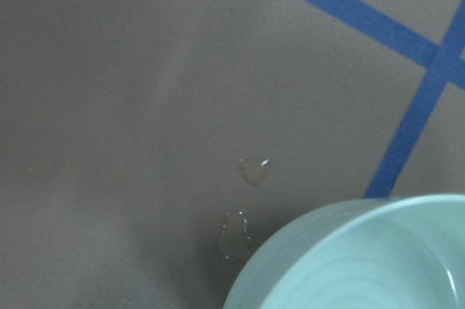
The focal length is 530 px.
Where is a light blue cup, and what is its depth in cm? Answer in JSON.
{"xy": [416, 290], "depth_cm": 20.1}
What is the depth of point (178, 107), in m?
0.190
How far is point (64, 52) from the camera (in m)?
0.182
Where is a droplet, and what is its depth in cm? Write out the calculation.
Position in the image: (235, 242)
Endpoints: (229, 213), (238, 260)
Size in pixels = sqrt((238 - 229)^2 + (260 - 213)^2) = 48 px
Real size: about 1.9 cm
Distance = focal length * real size / size in pixels = 530 * 1.9 / 48 = 21.0 cm
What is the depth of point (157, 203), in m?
0.193
